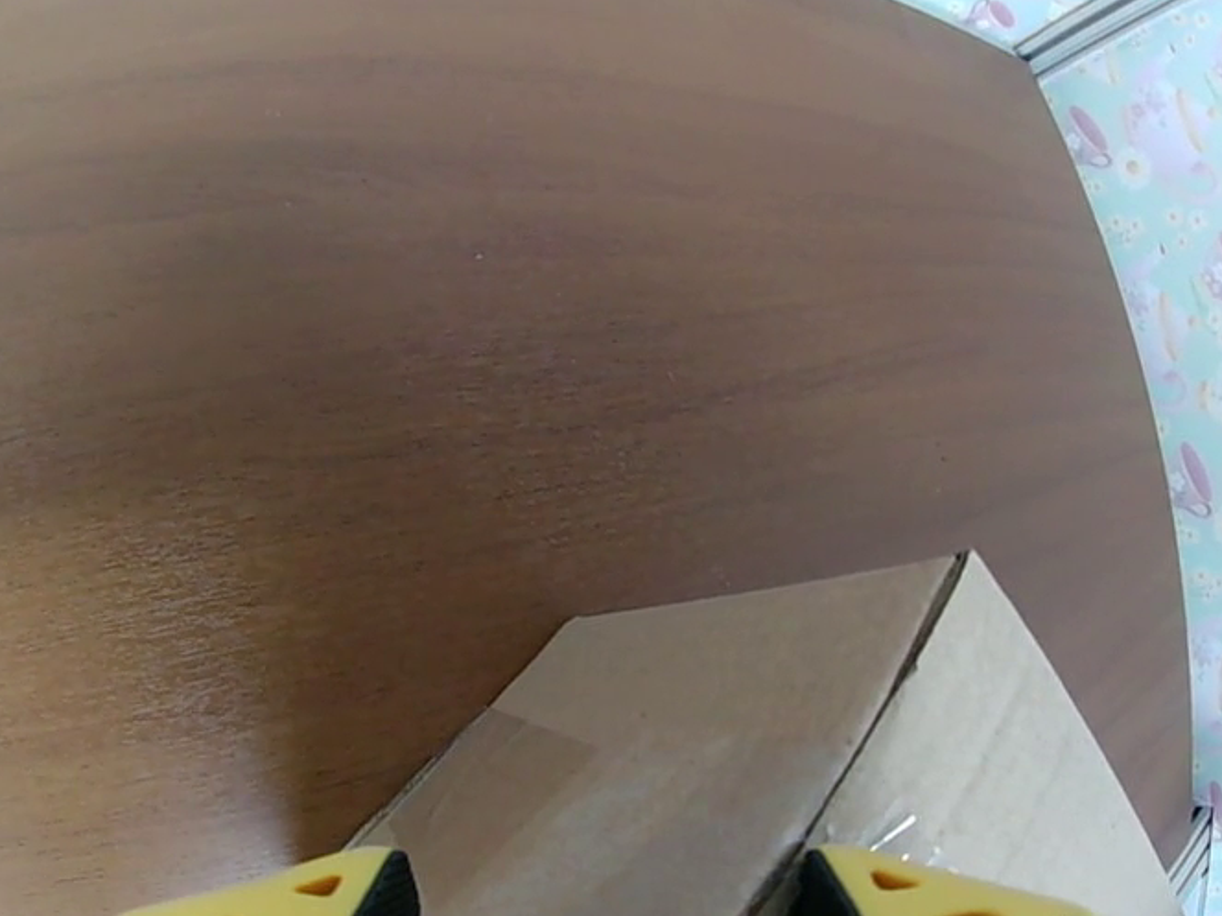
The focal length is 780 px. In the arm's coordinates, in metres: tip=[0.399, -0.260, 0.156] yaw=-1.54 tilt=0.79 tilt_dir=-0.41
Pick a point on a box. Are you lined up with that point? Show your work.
Box: at (705, 739)
Spot straight below the gripper: (421, 745)
Gap right in the picture ≈ 0.023 m
Gap up in the picture ≈ 0.014 m
Picture right, in the arm's axes = (cos(yaw), sin(yaw)) = (cos(-1.54), sin(-1.54)) = (0.031, -1.000)
Picture up, in the arm's axes = (-sin(yaw), cos(yaw)) = (1.000, 0.031)
Move = gap right × picture right + gap up × picture up = 0.023 × (0.031, -1.000) + 0.014 × (1.000, 0.031) = (0.015, -0.023) m
Target = tip + move = (0.399, -0.260) + (0.015, -0.023) = (0.414, -0.283) m
Distance to move = √(0.015² + (-0.023)²) = 0.027 m
Lined up (within 0.02 m)? 0.027 ≥ 0.02, so no
